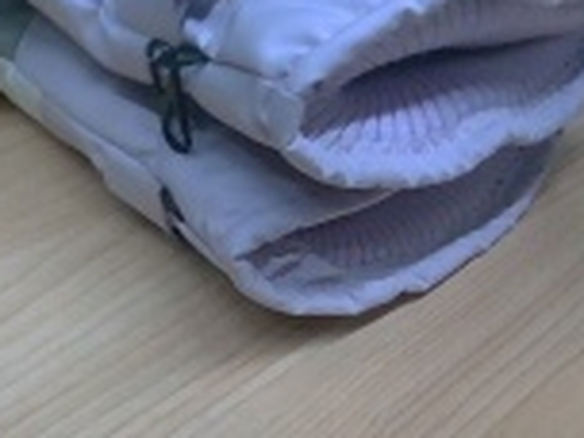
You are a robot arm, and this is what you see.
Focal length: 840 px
Which of these two is further from the camera: the gloves located at x=413, y=90, the point at x=36, y=163?
the point at x=36, y=163
Given the point at x=313, y=170 and the point at x=186, y=155, return the one closer to the camera.
the point at x=313, y=170
Length of the straight line joining the gloves located at x=413, y=90 and the point at x=36, y=163? No need to be exact.
5 inches
Can you tell how far the point at x=436, y=174 is from the camera? No need to be exact.
7 inches
Find out if the point at x=263, y=197 is farther than 18 inches from the camera
Yes or no?
no
Checking: how far is the point at x=505, y=374 from my camera right now? No need to be exact.
7 inches
